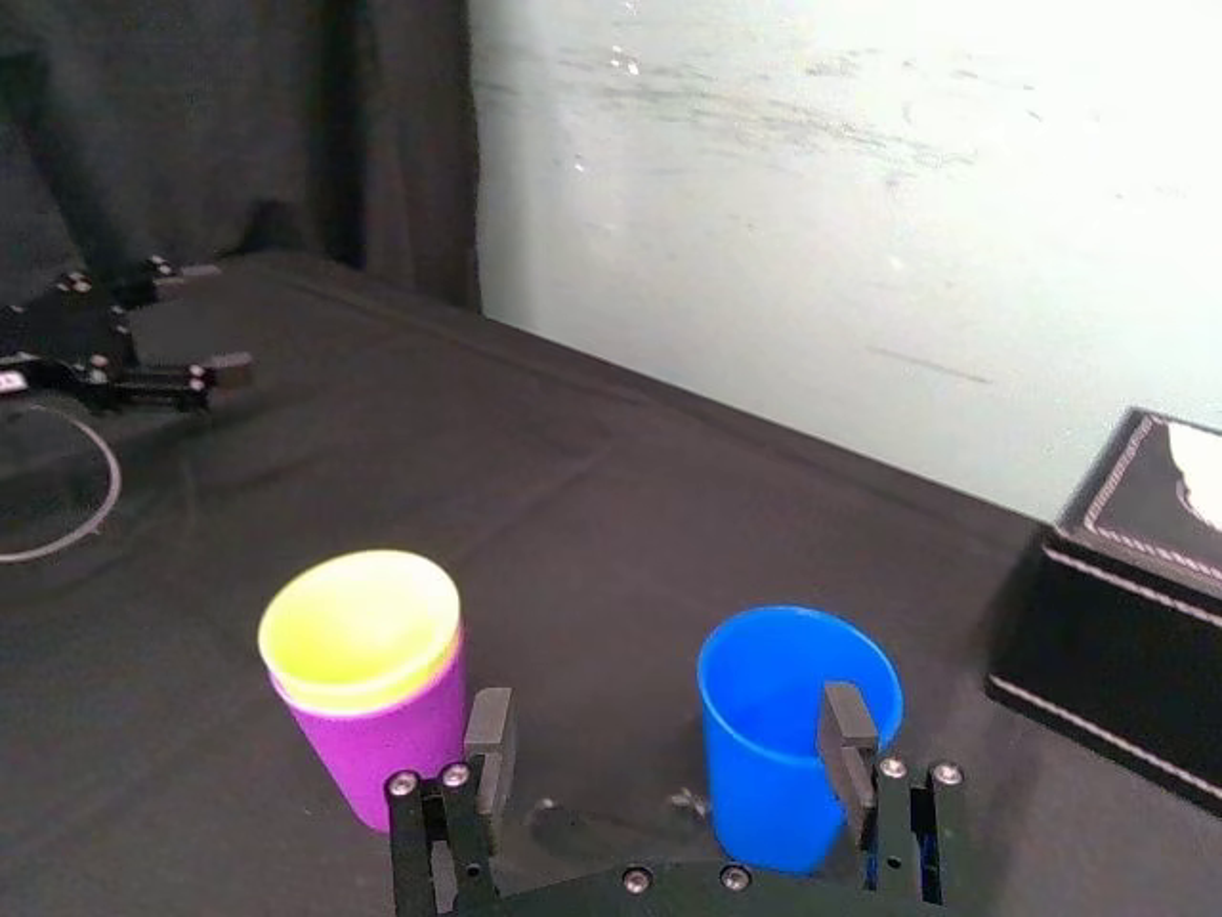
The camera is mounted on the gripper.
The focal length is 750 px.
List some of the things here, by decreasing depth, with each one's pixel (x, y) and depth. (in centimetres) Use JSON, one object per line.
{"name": "black leather box", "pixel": [1112, 637], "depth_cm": 28.2}
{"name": "yellow plastic cup", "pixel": [367, 631], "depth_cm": 27.9}
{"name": "blue plastic cup", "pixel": [762, 675], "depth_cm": 27.9}
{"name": "purple plastic cup", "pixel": [422, 732], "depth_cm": 24.8}

